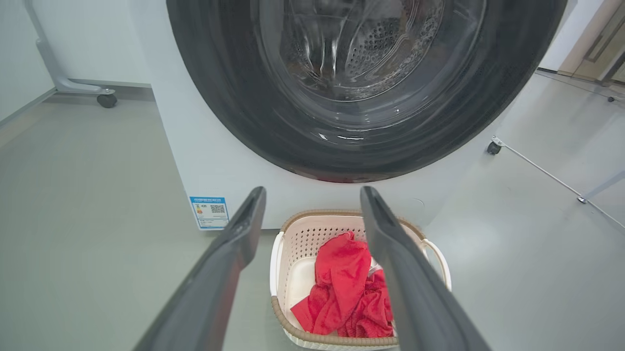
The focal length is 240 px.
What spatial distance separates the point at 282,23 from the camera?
310 millimetres

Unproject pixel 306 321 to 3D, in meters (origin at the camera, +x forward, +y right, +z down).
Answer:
(0.445, -0.014, 0.254)

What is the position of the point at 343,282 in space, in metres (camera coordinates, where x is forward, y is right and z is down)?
(0.448, 0.057, 0.181)

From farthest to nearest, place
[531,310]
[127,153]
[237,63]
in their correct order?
[127,153] > [531,310] > [237,63]

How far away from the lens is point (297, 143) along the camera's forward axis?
1.294 ft

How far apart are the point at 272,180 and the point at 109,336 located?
41.2 cm

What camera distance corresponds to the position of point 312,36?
1.121ft

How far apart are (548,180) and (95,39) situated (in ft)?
6.463

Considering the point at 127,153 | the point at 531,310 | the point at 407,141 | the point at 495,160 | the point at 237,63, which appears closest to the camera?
the point at 237,63

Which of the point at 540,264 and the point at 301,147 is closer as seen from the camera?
the point at 301,147

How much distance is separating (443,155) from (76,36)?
52.08 inches

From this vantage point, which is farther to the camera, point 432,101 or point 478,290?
point 478,290

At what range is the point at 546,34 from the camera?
30.6 cm

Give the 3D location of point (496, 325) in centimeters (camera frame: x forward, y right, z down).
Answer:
(52.0, 41.6, 31.7)

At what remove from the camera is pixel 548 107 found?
183.5cm

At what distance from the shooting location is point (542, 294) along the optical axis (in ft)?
1.947

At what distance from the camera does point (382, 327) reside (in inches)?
15.81

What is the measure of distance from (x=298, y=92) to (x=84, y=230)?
2.019 feet

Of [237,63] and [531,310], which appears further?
[531,310]

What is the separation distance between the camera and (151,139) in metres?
0.832

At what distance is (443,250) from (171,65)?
73.4cm

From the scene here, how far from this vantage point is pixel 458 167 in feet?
1.703

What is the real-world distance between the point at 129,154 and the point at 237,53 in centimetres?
68.8
